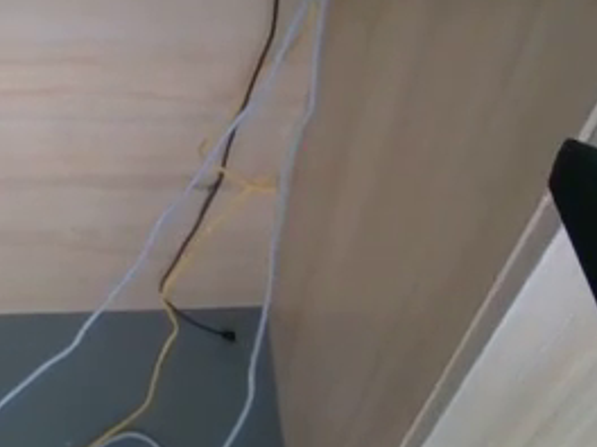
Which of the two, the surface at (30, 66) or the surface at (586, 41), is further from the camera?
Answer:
The surface at (30, 66).
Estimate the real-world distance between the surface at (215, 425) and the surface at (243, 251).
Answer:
26.4 centimetres.
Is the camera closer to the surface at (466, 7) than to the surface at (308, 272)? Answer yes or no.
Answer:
Yes.
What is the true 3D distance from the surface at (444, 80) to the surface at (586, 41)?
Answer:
16.8 centimetres.
